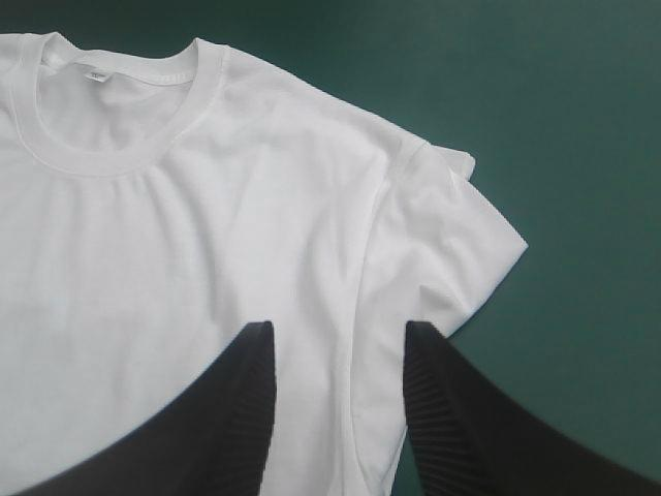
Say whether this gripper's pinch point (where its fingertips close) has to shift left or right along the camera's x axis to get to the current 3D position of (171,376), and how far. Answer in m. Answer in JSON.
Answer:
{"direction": "left", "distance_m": 0.095}

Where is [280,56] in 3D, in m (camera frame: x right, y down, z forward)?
(-0.040, -0.137, 0.419)

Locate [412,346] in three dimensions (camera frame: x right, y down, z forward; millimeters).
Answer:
(18, 26, 108)

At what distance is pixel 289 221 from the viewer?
34.1cm

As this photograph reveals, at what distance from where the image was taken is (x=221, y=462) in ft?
0.24

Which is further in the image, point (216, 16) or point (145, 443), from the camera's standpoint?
point (216, 16)

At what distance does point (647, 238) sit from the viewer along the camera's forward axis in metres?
0.32

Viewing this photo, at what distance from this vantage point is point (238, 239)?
0.34 meters

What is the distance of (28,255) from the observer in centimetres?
34.8

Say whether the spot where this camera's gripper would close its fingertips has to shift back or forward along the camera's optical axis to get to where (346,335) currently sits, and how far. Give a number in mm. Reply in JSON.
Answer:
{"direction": "forward", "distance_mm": 177}

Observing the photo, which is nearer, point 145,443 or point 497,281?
point 145,443

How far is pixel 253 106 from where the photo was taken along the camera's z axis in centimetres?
38.5

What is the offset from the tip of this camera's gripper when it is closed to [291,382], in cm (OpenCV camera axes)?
(-2.3, 6.0, 17.3)

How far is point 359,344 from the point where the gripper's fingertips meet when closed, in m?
0.18

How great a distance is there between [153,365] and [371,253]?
0.15 metres

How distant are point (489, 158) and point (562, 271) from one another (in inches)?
3.60

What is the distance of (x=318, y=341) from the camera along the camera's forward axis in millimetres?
302

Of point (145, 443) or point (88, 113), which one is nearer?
point (145, 443)

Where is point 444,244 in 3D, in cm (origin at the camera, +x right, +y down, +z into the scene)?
(7.2, 1.3, 31.8)

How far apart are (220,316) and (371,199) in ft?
0.40

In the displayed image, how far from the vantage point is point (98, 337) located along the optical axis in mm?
319

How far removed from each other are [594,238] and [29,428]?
360 mm

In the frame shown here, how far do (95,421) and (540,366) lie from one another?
259mm

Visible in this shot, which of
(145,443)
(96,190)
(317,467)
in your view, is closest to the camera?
(145,443)

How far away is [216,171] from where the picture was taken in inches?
14.33

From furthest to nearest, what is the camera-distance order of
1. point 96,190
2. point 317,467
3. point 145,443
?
1. point 96,190
2. point 317,467
3. point 145,443

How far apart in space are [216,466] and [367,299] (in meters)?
0.24
